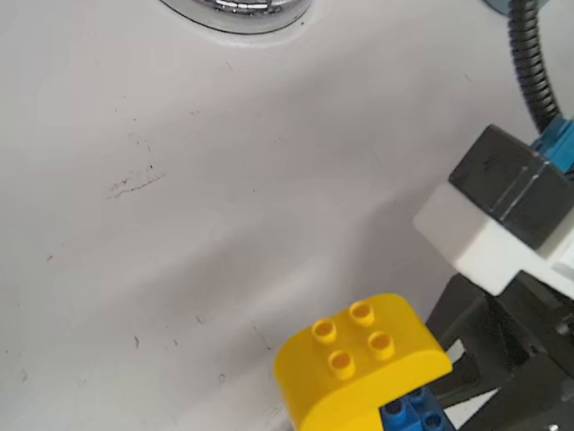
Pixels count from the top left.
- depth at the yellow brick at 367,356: 8 inches
